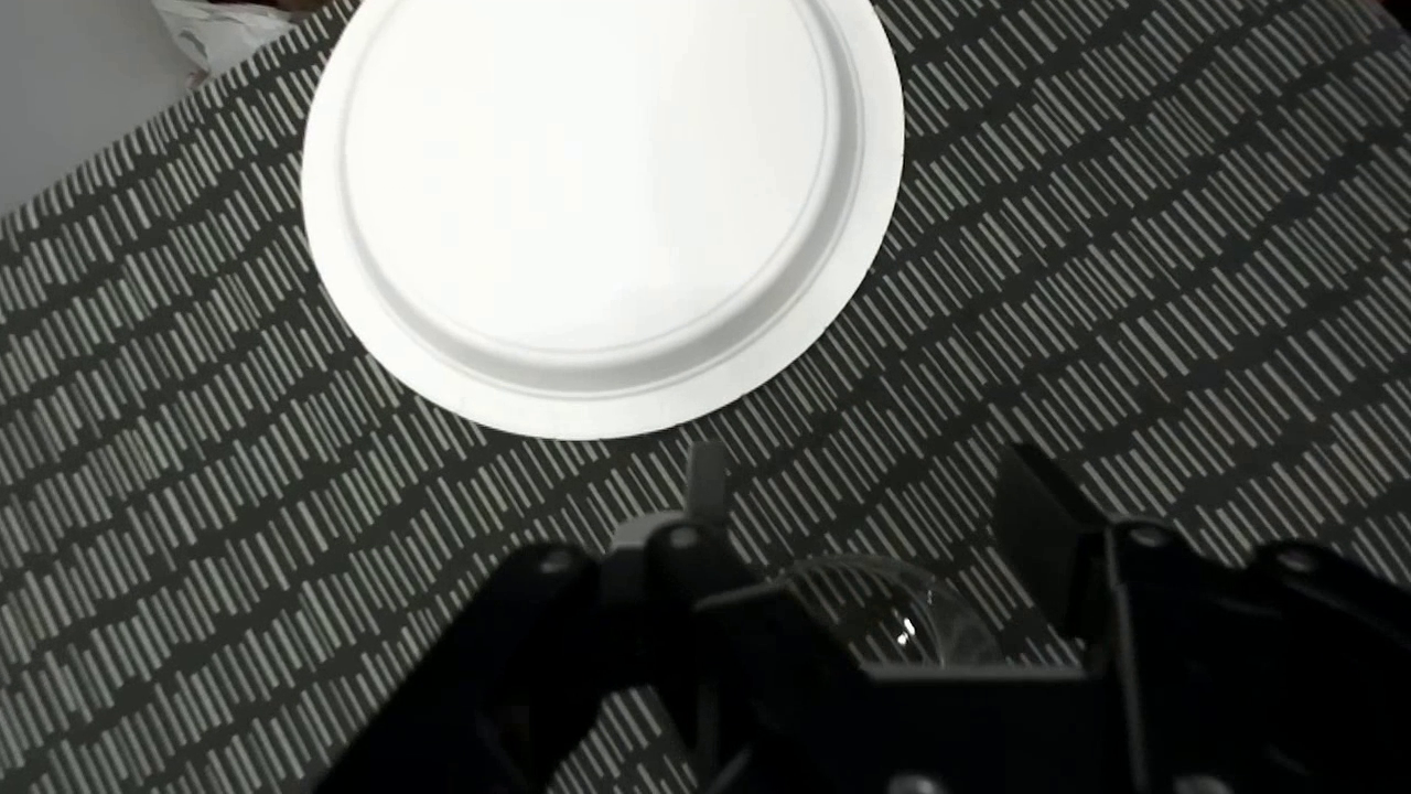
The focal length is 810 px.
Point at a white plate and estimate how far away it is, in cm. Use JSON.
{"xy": [604, 167], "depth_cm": 34.0}
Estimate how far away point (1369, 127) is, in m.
0.310
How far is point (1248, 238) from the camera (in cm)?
30.7
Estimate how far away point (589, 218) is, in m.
0.337
